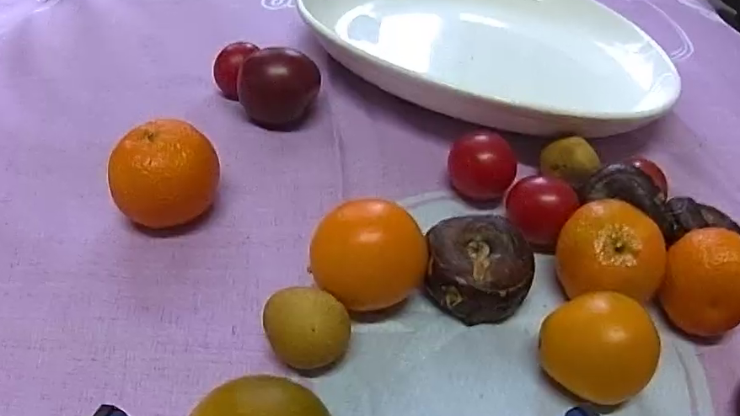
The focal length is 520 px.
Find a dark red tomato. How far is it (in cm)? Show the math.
Pixel: (480, 167)
Opposite edges: (447, 166), (517, 166)
Apparent size = 517 - 447 = 70 px
Actual size ≈ 3.0 cm
Depth = focal length · actual size / apparent size = 520 · 3.0 / 70 = 22.3 cm
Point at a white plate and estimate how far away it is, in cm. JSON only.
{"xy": [471, 41], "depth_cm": 32.3}
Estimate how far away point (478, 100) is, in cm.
22.0
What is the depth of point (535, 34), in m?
0.34
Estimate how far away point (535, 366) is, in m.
0.17
